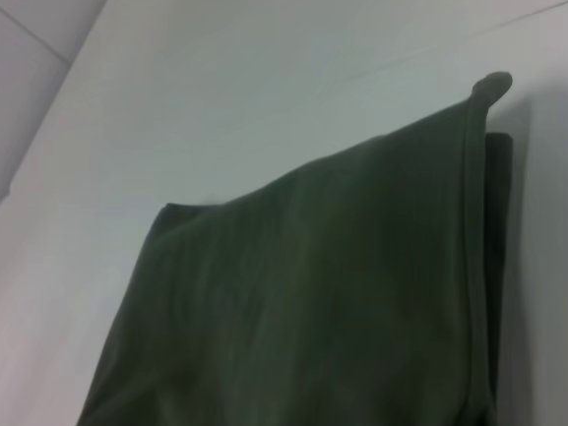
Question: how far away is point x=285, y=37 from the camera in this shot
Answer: 19.6 in.

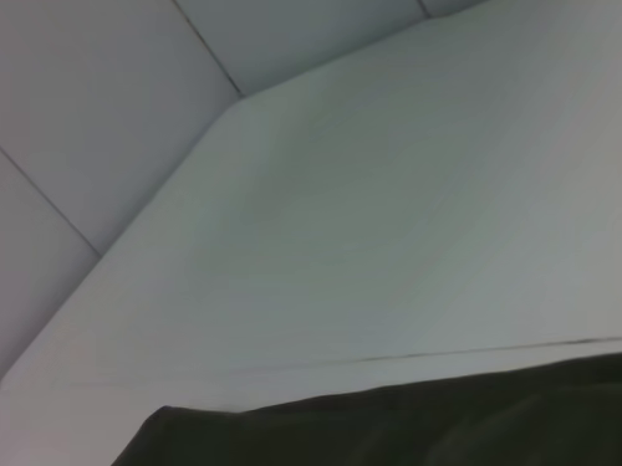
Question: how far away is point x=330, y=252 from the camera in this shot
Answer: 25.8 in.

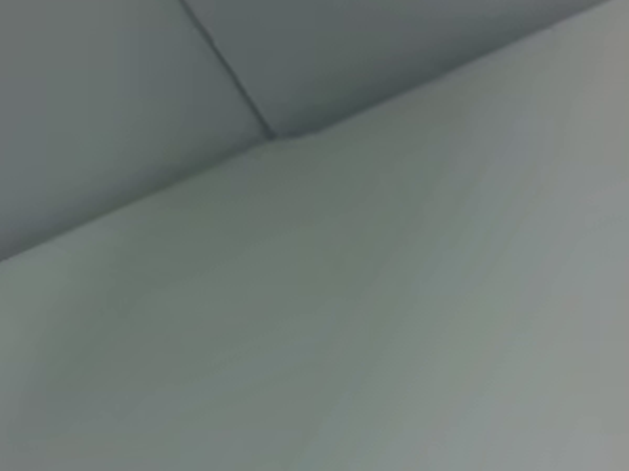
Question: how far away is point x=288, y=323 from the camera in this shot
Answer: 29.4 in.

